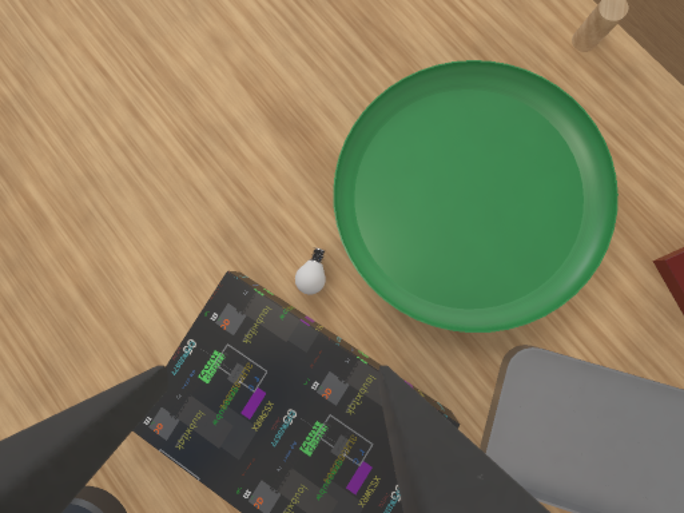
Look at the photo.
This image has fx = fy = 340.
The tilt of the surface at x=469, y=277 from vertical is 90 degrees.
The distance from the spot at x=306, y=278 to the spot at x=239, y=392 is 105 mm.
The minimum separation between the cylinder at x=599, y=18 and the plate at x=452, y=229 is 52 mm.
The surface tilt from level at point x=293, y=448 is 0 degrees.
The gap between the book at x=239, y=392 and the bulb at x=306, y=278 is 17 mm.
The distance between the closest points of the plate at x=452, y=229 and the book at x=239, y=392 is 48 mm.
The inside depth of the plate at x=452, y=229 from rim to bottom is 14 mm.
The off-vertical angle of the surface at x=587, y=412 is 90 degrees.
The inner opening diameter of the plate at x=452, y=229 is 227 mm.
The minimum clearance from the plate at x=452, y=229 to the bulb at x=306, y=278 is 16 mm.
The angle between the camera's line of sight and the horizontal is 84 degrees.
